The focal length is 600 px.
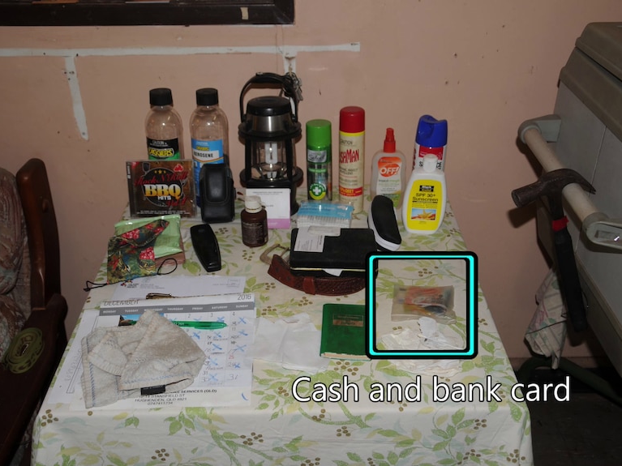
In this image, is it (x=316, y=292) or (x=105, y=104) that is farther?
(x=105, y=104)

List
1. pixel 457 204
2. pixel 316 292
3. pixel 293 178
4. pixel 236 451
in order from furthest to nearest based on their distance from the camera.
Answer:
pixel 457 204 → pixel 293 178 → pixel 316 292 → pixel 236 451

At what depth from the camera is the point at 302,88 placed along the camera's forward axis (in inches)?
57.2

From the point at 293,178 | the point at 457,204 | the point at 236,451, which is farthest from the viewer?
the point at 457,204

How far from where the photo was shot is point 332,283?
1083mm

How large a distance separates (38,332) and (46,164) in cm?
48

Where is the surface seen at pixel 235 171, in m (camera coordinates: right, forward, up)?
(-0.20, 1.57, 0.16)

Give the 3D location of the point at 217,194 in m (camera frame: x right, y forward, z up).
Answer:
(-0.20, 1.29, 0.08)

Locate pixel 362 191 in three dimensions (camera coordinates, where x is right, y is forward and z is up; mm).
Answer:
(120, 1395, 96)

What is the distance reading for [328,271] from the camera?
109 cm

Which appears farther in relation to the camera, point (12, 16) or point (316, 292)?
point (12, 16)

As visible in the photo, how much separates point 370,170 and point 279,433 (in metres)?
0.84

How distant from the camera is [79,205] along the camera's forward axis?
161cm

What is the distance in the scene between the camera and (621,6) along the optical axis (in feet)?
4.54

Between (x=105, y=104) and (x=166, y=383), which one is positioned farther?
(x=105, y=104)

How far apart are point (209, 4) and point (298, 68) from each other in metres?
0.24

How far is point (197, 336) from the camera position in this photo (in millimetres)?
992

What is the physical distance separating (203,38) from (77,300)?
85 cm

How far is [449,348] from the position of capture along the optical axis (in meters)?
0.96

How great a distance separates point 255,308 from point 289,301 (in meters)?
0.06

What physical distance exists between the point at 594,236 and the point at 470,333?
25cm

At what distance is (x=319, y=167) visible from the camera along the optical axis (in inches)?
53.1

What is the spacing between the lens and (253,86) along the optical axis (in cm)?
144
